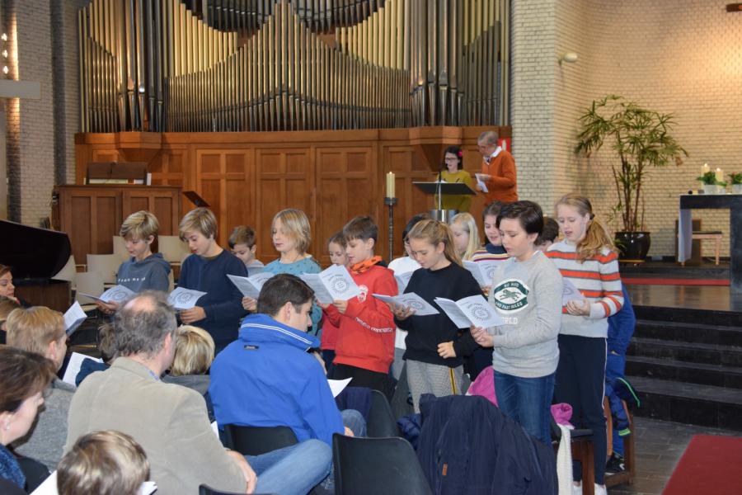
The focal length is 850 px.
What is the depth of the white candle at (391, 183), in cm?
929.7
